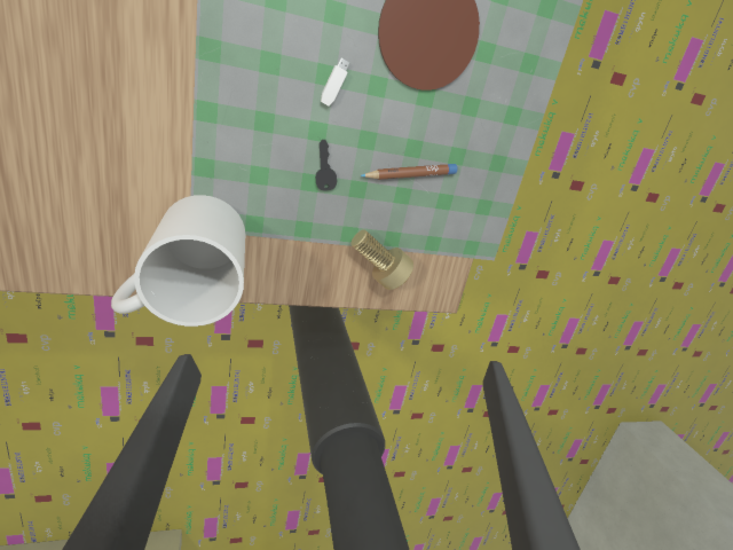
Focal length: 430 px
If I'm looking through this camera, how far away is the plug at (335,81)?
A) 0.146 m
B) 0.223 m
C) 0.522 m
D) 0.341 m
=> D
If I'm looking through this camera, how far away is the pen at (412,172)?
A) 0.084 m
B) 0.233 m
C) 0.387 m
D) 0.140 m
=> C
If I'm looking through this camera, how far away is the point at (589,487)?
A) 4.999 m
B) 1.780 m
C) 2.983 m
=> B
